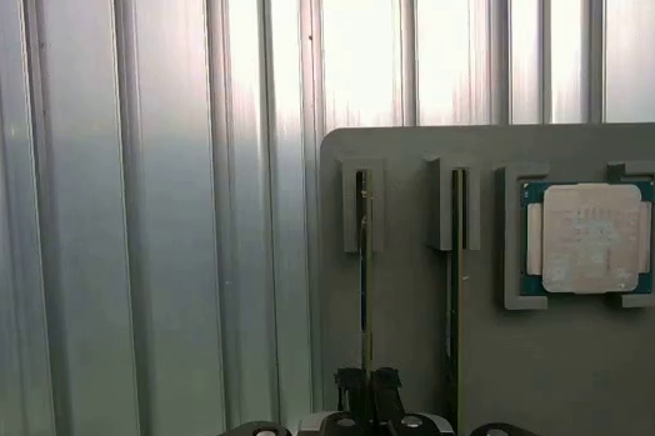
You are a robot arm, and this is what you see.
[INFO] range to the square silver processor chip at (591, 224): 0.192 metres
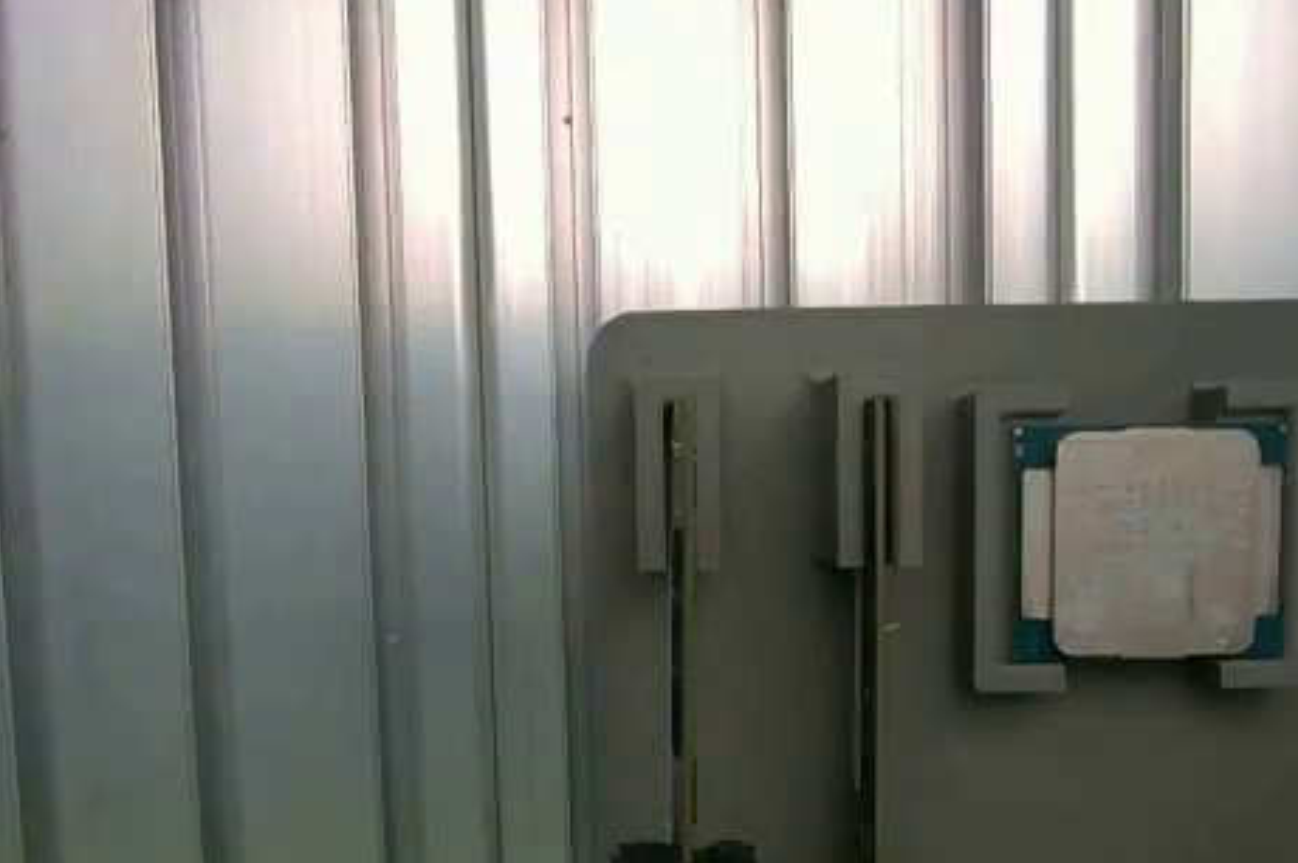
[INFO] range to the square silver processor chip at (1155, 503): 0.207 metres
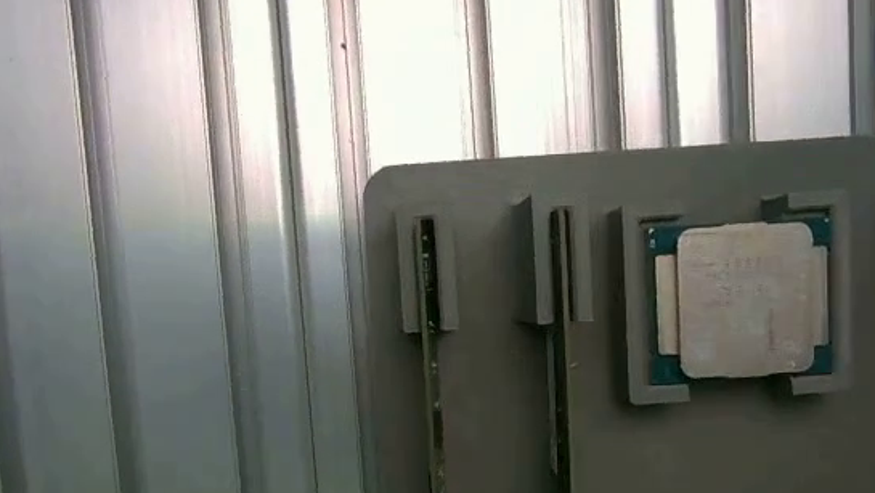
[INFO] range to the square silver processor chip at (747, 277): 0.177 metres
